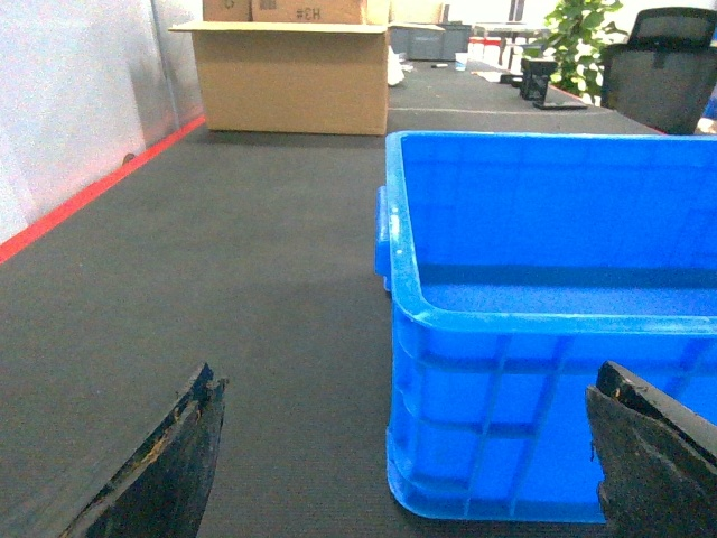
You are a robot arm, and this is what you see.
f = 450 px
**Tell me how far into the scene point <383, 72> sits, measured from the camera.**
From the lens, point <383, 72> is about 1.032m away.

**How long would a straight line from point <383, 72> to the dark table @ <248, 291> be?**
Straight-line distance, point <383, 72> to the dark table @ <248, 291>: 0.729m.

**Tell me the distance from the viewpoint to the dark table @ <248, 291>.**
The camera sees the dark table @ <248, 291> at a depth of 0.519m.

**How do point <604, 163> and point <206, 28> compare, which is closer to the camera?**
Of point <604, 163> and point <206, 28>, the camera is closer to point <604, 163>.

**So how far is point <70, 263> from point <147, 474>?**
Point <147, 474> lies at a distance from point <70, 263> of about 0.611m.

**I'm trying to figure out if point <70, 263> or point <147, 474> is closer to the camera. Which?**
Of point <70, 263> and point <147, 474>, the camera is closer to point <147, 474>.

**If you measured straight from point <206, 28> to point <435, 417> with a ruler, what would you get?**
Point <206, 28> and point <435, 417> are 1.033m apart.

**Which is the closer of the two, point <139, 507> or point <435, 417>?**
When point <139, 507> and point <435, 417> are compared by distance to the camera, the closer is point <139, 507>.

